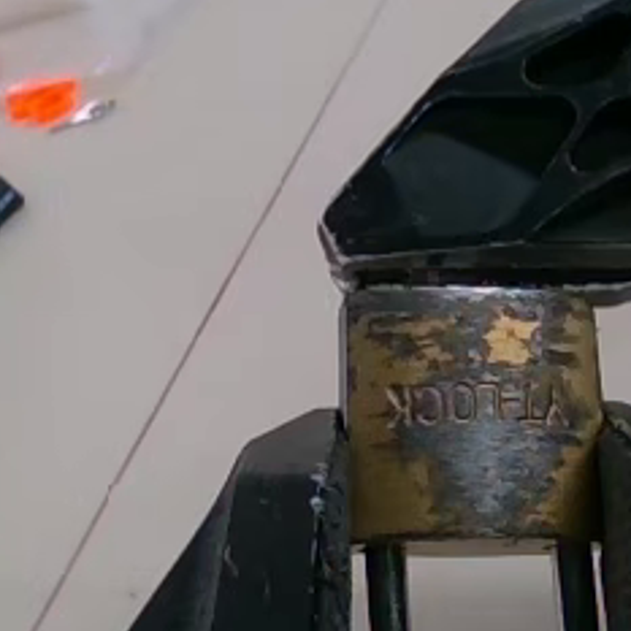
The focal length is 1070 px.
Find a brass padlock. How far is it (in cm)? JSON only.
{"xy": [472, 388], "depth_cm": 9.6}
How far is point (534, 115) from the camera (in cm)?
9.6
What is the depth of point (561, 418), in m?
0.10
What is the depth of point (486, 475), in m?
0.09
